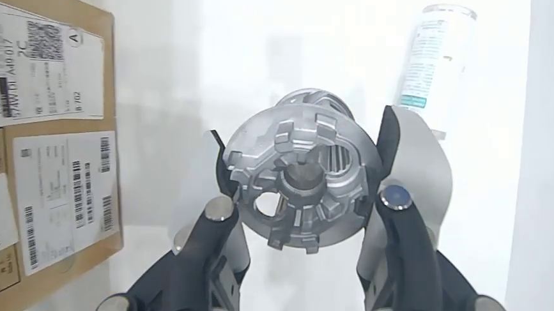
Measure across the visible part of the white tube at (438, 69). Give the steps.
Physical span: about 4.2 cm
Opposite edges: (404, 60), (460, 75)
Span in pixels = sqrt((460 - 404)^2 + (75 - 60)^2) = 58 px
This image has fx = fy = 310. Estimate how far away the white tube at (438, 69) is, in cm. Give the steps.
Distance from the camera = focal length * physical span / span in pixels = 310 * 4.2 / 58 = 22.4 cm
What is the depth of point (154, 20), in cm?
27.7
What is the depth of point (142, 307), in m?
0.070
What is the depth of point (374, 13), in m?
0.253
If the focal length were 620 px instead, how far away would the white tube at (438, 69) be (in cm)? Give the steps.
Distance from the camera = focal length * physical span / span in pixels = 620 * 4.2 / 58 = 44.9 cm
